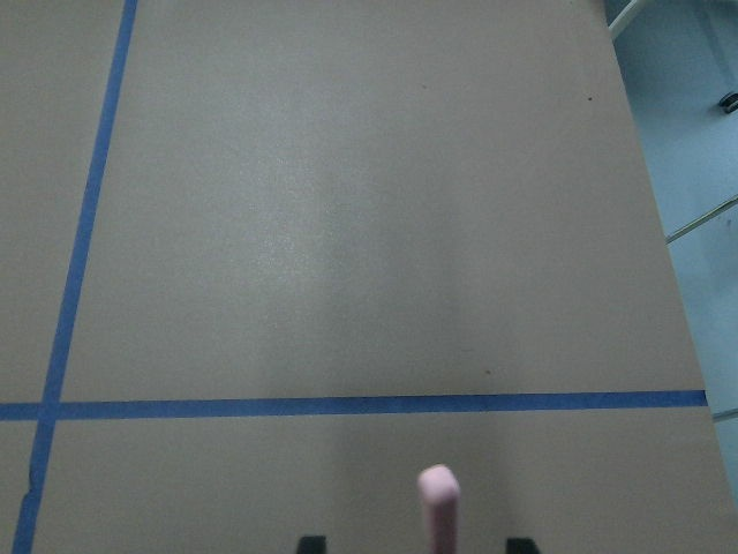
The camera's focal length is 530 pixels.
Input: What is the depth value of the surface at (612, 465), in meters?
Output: roughly 0.318 m
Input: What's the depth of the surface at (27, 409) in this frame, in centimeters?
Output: roughly 30.7 cm
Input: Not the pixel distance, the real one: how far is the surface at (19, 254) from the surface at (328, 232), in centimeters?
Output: roughly 19.9 cm
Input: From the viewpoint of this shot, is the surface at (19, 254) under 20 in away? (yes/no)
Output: yes
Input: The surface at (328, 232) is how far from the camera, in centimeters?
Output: roughly 36.4 cm
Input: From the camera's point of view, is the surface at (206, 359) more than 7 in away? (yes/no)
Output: yes
